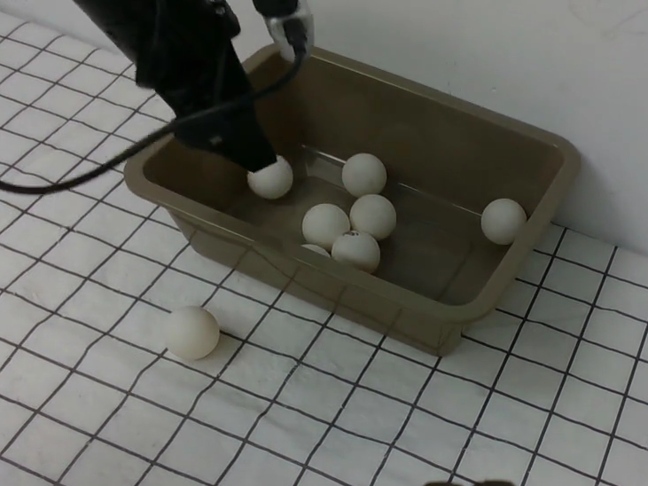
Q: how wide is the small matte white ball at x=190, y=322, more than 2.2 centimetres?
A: yep
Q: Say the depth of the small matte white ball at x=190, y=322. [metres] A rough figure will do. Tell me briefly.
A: The range from the camera to the small matte white ball at x=190, y=322 is 0.59 metres.
